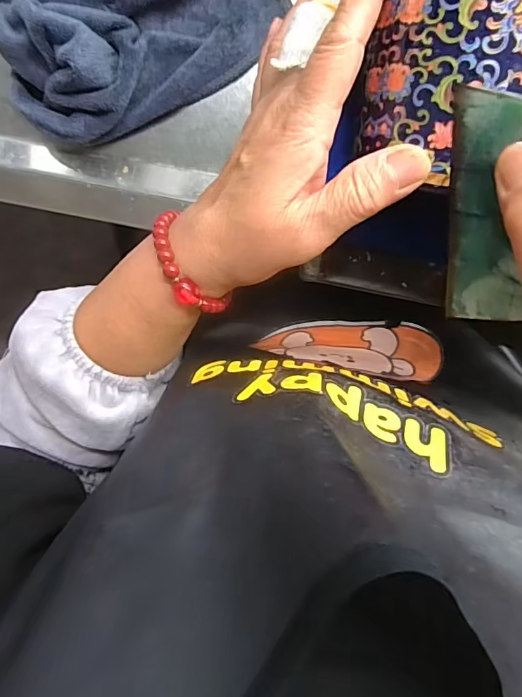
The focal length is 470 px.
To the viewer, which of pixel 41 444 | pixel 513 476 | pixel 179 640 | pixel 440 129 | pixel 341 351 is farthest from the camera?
pixel 341 351

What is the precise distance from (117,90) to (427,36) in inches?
7.15

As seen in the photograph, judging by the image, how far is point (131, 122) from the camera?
28.4 cm

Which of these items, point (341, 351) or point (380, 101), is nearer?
point (380, 101)

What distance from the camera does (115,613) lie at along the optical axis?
16.4 cm

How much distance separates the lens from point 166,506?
0.615ft

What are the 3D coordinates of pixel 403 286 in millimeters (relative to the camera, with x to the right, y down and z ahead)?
(86, -40, 285)

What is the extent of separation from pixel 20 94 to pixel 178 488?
0.260m

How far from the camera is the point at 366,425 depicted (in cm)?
20.2

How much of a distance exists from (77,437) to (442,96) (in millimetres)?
242

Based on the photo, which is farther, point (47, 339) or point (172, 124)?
point (172, 124)

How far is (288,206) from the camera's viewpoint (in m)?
0.190

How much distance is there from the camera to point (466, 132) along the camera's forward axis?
0.173 meters

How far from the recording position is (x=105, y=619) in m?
0.163

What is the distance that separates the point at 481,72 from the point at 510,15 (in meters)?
0.020

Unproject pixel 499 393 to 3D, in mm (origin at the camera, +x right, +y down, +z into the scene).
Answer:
(131, 22, 272)

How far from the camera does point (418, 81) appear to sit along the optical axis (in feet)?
0.565

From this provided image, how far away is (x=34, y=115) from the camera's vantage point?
27.3cm

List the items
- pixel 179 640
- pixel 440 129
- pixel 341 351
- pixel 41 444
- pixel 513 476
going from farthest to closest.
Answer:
pixel 341 351, pixel 41 444, pixel 513 476, pixel 440 129, pixel 179 640

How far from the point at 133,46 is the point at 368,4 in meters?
0.152

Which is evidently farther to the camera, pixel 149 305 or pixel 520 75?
pixel 149 305

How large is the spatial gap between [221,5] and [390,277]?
0.655 ft

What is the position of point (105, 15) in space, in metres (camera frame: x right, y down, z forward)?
(-0.093, -0.198, 0.250)
